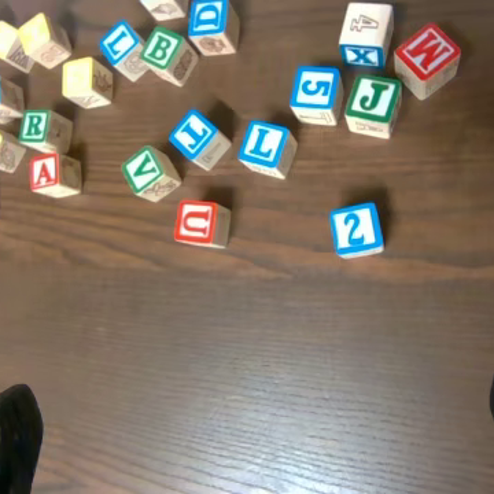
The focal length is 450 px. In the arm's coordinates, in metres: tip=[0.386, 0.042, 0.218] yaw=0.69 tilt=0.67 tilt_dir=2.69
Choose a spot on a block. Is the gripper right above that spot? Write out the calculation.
Block: pixel (428, 54)
Spot straight below the gripper: (351, 350)
Error right in the picture ≈ 0.059 m
Error up in the picture ≈ 0.187 m
Picture right, in the arm's axes = (cos(yaw), sin(yaw)) = (cos(0.69), sin(0.69)) = (0.771, 0.637)
Picture up, in the arm's axes = (-sin(yaw), cos(yaw)) = (-0.637, 0.771)
Move = error right · picture right + error up · picture up = 0.059 · (0.771, 0.637) + 0.187 · (-0.637, 0.771) = (-0.074, 0.182) m
Target = tip + move = (0.386, 0.042) + (-0.074, 0.182) = (0.312, 0.224) m
Distance to move = √((-0.074)² + 0.182²) = 0.196 m
Lined up (within 0.02 m)? 0.196 ≥ 0.02, so no
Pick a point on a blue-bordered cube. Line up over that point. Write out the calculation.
Blue-bordered cube: pixel (316, 98)
Spot straight below the gripper: (351, 350)
Error right in the picture ≈ -0.014 m
Error up in the picture ≈ 0.168 m
Picture right, in the arm's axes = (cos(yaw), sin(yaw)) = (cos(0.69), sin(0.69)) = (0.771, 0.637)
Picture up, in the arm's axes = (-sin(yaw), cos(yaw)) = (-0.637, 0.771)
Move = error right · picture right + error up · picture up = -0.014 · (0.771, 0.637) + 0.168 · (-0.637, 0.771) = (-0.118, 0.121) m
Target = tip + move = (0.386, 0.042) + (-0.118, 0.121) = (0.268, 0.163) m
Distance to move = √((-0.118)² + 0.121²) = 0.169 m
Lined up before the move (within 0.02 m)? 0.169 ≥ 0.02, so no
